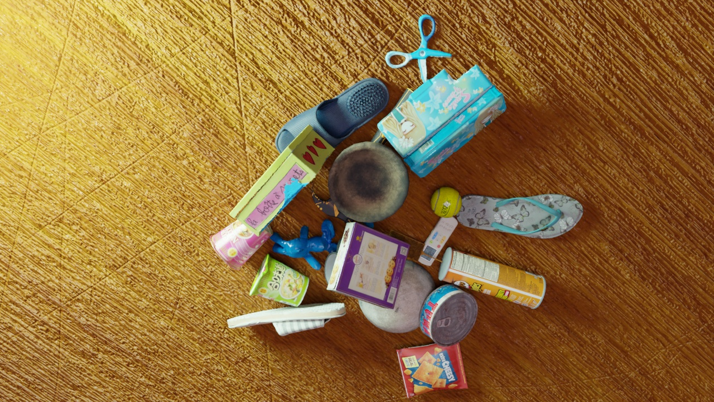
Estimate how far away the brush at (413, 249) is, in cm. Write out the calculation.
Edge pixels: (389, 234), (423, 249)
True size across the view ~ 8.3 cm
Apparent size = sqrt((423 - 389)**2 + (249 - 234)**2) = 37 px
Focal length ~ 510 px
Depth = focal length * true size / apparent size = 510 * 8.3 / 37 = 114.4 cm
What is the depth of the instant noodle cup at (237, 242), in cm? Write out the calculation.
Edge pixels: (269, 226), (229, 266)
True size across the view ~ 12.3 cm
Apparent size = sqrt((269 - 229)**2 + (266 - 226)**2) = 57 px
Depth = focal length * true size / apparent size = 510 * 12.3 / 57 = 110.1 cm
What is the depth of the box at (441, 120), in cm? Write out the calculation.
Edge pixels: (397, 152), (486, 77)
True size across the view ~ 23.2 cm
Apparent size = sqrt((486 - 397)**2 + (152 - 77)**2) = 116 px
Depth = focal length * true size / apparent size = 510 * 23.2 / 116 = 102.0 cm
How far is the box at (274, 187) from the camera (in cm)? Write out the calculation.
Edge pixels: (322, 137), (241, 223)
True size across the view ~ 23.6 cm
Apparent size = sqrt((322 - 241)**2 + (223 - 137)**2) = 118 px
Depth = focal length * true size / apparent size = 510 * 23.6 / 118 = 102.0 cm
